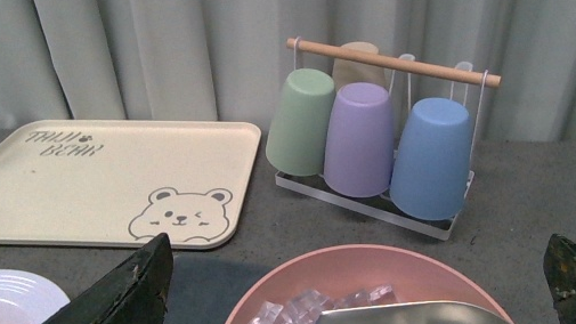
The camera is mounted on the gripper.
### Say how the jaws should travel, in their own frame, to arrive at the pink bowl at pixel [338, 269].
0.012 m right, 0.199 m down, 0.188 m forward

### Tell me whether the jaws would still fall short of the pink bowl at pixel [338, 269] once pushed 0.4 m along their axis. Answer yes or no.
no

